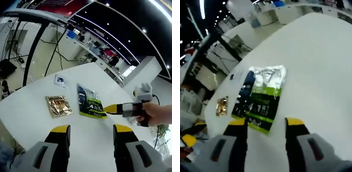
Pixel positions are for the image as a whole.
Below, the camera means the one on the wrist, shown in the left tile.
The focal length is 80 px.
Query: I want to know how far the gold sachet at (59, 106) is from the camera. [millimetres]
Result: 184 millimetres
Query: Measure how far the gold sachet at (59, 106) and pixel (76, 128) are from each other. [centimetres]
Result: 7.2 centimetres
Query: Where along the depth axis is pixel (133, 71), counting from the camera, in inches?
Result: 106.7 inches
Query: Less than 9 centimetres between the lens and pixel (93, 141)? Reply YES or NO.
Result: NO
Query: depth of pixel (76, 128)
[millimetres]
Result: 165 millimetres
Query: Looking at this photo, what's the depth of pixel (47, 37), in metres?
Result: 2.462 metres
